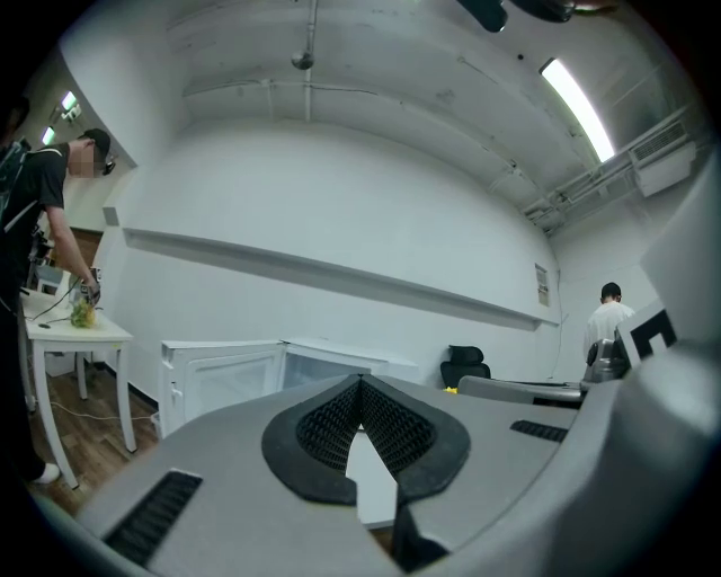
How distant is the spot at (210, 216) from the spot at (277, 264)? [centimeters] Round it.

68 cm

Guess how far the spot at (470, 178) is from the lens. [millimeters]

1634 mm

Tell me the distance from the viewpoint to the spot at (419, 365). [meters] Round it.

1.24 m

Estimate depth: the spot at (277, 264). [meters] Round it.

1.16 m

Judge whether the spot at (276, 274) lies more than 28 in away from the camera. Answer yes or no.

Yes

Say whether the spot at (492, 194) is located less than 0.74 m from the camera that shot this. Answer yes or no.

No

